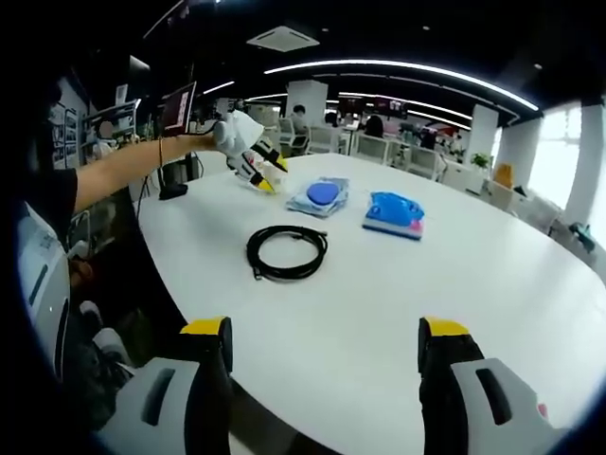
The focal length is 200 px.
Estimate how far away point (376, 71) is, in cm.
354.7
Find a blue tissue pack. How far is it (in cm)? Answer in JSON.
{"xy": [396, 215], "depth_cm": 40.6}
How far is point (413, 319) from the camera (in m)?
0.22
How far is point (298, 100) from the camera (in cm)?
438.1
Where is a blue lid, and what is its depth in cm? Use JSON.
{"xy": [323, 193], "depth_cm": 52.8}
